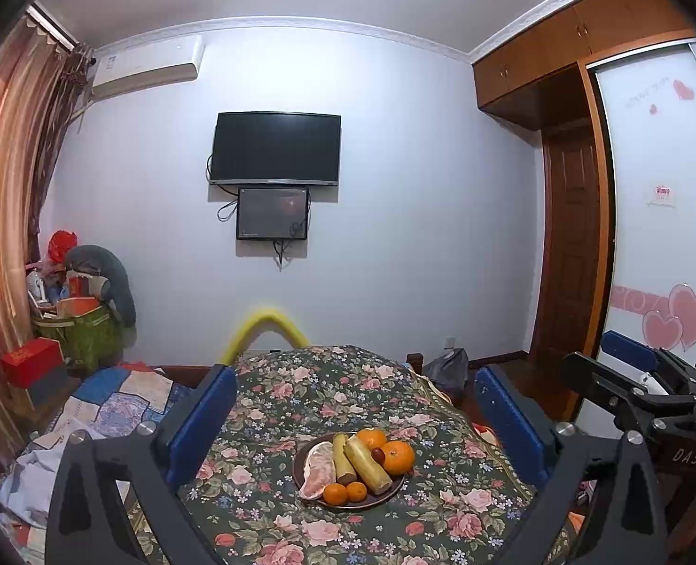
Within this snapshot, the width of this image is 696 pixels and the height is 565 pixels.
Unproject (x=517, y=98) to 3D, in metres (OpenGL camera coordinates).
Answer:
(1.155, 1.277, -1.440)

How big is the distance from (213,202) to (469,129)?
1.811m

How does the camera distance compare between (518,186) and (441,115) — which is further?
(518,186)

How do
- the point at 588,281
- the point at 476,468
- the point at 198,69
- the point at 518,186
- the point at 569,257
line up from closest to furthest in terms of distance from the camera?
1. the point at 476,468
2. the point at 198,69
3. the point at 588,281
4. the point at 569,257
5. the point at 518,186

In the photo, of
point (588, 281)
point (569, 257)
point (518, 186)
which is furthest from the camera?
point (518, 186)

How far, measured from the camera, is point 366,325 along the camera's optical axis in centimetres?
181.9

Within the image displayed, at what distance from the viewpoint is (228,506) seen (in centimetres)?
31.2

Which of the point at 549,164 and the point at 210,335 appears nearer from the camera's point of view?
the point at 210,335

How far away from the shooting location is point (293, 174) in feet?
4.923

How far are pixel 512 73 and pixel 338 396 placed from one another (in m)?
2.109

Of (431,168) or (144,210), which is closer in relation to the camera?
(144,210)

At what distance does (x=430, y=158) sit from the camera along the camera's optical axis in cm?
174.4

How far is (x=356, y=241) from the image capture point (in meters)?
1.718

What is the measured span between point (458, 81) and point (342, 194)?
134.2 cm

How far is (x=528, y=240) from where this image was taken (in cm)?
204.9

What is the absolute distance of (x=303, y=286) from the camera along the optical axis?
1.685 m

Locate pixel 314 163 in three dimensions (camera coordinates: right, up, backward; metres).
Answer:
(-0.193, 0.669, -1.520)

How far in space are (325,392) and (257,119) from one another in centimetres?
146.3

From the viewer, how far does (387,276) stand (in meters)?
1.801

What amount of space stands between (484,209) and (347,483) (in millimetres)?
2007

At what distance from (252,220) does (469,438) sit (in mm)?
1409

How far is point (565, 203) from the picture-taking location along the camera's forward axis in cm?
170.7

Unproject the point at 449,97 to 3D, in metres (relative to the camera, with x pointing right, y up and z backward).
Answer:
(0.734, 1.360, -1.705)
